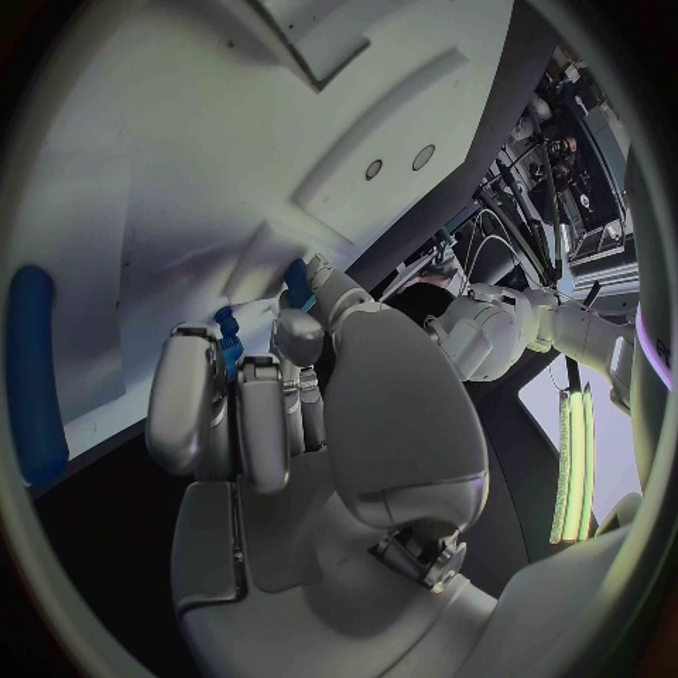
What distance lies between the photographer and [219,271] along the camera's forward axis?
91mm

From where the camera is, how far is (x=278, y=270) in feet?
0.40

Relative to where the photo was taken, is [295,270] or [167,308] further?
[295,270]

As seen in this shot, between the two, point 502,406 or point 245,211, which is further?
point 502,406

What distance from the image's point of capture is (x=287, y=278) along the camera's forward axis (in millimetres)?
128

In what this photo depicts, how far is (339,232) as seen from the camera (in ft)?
0.44

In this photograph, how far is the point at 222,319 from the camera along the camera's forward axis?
12.2 cm

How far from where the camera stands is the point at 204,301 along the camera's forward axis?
0.10m

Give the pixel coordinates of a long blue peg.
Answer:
(31, 372)

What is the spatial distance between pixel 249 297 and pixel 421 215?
0.27m

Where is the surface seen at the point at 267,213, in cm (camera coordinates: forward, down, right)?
(8.3, -4.9, -3.2)

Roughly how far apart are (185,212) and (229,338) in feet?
0.27

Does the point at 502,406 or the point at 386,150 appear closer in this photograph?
the point at 386,150

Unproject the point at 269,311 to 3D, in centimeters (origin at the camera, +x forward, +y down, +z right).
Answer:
(18.6, -2.2, -6.5)

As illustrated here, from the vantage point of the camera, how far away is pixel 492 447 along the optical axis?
1.44 m

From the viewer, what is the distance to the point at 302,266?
4.91 inches

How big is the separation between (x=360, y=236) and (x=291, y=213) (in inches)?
3.60

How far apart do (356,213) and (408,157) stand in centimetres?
4.9
